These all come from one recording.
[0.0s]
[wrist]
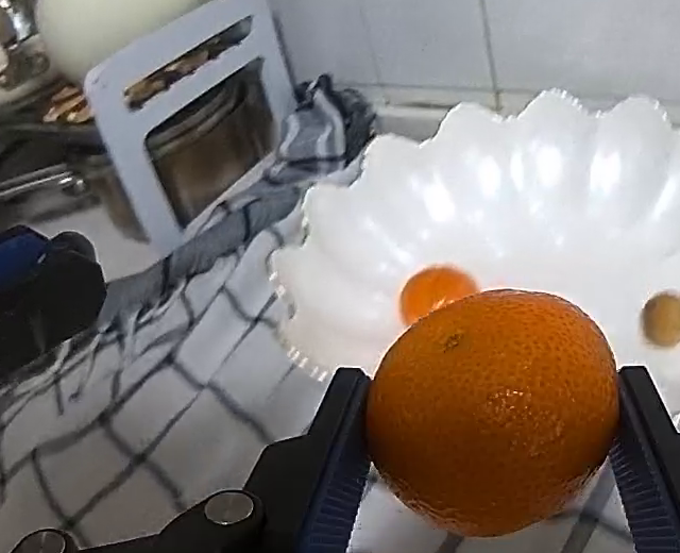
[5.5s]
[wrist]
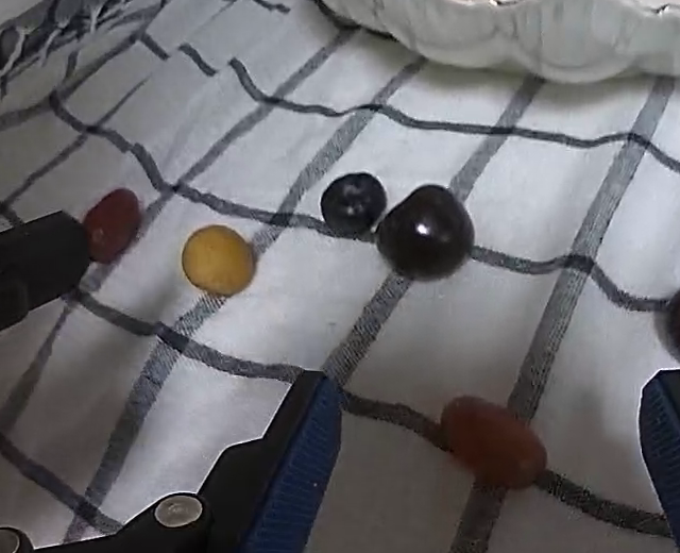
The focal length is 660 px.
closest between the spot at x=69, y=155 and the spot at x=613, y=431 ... spot at x=613, y=431
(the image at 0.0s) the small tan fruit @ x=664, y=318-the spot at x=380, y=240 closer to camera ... small tan fruit @ x=664, y=318
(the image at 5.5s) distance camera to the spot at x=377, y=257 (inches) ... 8.4
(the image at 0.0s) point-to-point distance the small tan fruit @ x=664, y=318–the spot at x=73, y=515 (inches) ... 13.4
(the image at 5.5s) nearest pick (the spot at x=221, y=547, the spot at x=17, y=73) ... spot at x=221, y=547
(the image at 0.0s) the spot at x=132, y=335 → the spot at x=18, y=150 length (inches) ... 16.0
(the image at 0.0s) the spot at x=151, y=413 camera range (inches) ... 15.3
